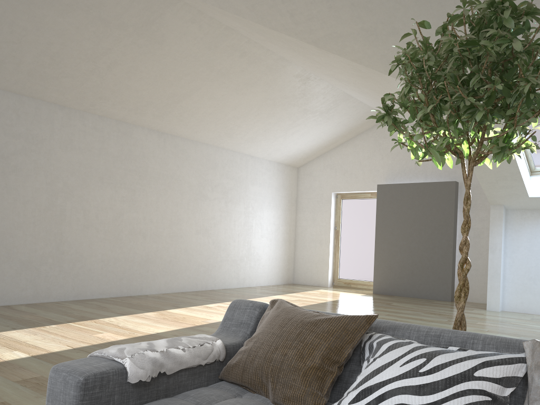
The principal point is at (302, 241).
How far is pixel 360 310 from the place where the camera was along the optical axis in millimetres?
6957

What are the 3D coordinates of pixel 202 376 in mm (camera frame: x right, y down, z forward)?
(-383, 516, 1790)

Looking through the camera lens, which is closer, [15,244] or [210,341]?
[210,341]

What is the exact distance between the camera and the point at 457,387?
1.29 meters

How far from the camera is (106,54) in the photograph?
231 inches

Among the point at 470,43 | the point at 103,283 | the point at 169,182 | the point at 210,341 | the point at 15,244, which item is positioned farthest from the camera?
the point at 169,182

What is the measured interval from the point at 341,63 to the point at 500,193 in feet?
10.9

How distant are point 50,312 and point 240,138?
4.73 metres

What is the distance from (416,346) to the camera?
1.48 metres

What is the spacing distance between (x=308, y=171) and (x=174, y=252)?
4.08 metres

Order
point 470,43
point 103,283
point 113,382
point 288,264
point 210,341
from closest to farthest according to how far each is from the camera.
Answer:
point 113,382, point 470,43, point 210,341, point 103,283, point 288,264

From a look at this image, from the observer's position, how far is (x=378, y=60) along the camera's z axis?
5.19 metres

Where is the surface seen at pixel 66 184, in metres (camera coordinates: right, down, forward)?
(-3.37, -0.81, 6.68)

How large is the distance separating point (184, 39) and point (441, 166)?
5.07m

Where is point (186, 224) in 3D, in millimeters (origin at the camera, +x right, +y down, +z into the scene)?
(-2101, -307, 8480)

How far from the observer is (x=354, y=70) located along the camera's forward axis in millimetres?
5860

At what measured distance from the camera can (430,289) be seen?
8.90 meters

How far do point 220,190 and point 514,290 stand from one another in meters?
5.57

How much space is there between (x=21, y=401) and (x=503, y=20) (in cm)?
303

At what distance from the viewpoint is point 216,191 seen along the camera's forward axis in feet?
29.7

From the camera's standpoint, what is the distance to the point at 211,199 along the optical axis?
895cm

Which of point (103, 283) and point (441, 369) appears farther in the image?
point (103, 283)

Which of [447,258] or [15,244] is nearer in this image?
[15,244]
